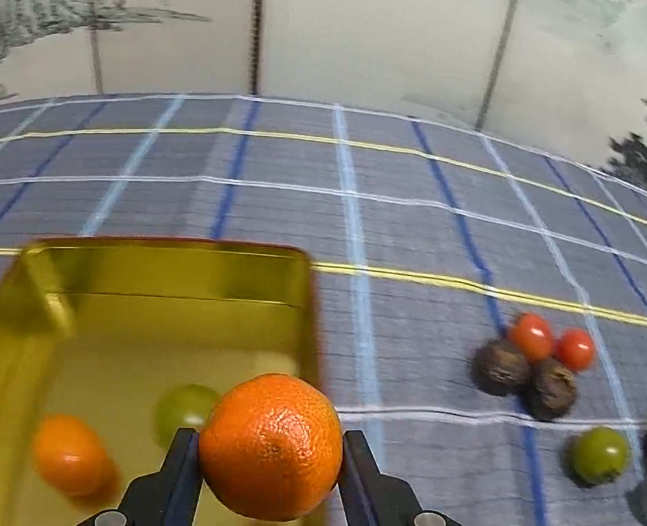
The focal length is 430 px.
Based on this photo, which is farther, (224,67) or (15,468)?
(224,67)

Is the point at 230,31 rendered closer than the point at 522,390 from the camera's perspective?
No

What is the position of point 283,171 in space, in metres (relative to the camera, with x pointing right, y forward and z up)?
(-0.036, 0.395, 0.086)

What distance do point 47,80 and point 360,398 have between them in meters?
1.22

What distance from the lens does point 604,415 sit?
240 millimetres

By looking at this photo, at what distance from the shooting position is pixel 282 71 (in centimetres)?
81.8

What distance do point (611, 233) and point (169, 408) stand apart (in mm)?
517

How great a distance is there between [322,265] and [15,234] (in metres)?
0.25

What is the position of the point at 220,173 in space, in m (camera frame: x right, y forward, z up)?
(-0.092, 0.380, 0.084)

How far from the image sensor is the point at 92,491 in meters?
0.15

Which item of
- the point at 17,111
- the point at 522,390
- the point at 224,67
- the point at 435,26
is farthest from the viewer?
the point at 224,67

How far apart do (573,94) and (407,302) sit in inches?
32.06

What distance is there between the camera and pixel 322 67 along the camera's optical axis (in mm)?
817

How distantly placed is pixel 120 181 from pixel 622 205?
65.0cm

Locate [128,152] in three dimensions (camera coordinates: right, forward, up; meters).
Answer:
(-0.194, 0.396, 0.119)

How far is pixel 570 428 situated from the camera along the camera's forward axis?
22.9 cm

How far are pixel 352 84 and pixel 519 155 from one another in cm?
42.2

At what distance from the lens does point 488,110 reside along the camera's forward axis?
34.04 inches

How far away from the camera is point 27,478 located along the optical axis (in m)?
0.15

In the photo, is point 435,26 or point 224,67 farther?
point 224,67

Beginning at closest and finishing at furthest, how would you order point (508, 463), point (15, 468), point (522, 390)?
point (15, 468)
point (508, 463)
point (522, 390)

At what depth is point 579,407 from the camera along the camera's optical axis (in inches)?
9.56

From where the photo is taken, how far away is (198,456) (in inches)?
3.88
